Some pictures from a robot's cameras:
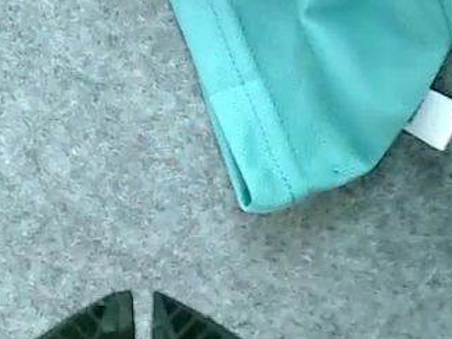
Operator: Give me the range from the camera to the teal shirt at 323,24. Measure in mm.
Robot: 182 mm
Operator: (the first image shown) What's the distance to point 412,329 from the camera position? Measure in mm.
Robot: 206 mm
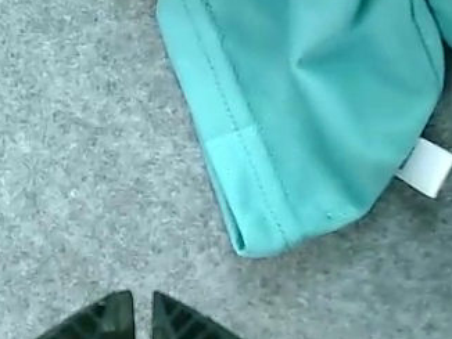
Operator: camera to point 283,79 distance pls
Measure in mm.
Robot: 196 mm
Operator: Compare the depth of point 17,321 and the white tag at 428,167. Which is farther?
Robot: point 17,321
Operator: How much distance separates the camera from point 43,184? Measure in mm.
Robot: 214 mm
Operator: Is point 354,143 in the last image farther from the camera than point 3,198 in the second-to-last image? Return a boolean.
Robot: false
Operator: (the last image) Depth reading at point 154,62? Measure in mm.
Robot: 207 mm
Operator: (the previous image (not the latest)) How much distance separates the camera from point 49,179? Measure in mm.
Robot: 213 mm
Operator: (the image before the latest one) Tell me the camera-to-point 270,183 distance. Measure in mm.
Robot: 187 mm
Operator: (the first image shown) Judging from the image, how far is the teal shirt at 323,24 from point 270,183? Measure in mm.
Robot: 47 mm
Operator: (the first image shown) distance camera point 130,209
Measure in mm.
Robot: 211 mm
